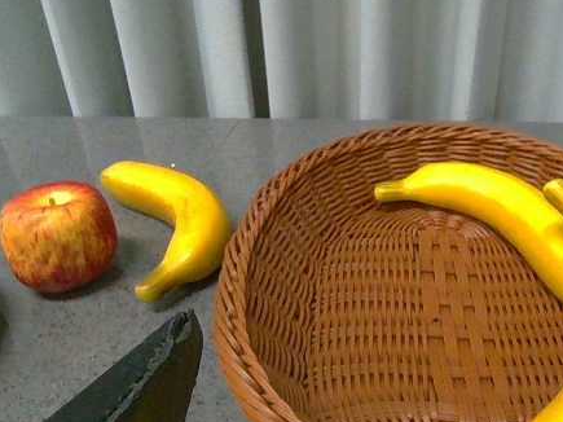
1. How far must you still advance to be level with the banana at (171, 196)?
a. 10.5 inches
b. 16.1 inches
a
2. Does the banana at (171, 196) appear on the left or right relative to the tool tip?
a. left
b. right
a
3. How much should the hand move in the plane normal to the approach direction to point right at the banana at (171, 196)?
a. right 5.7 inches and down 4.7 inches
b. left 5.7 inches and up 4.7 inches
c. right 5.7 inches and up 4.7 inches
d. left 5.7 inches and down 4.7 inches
d
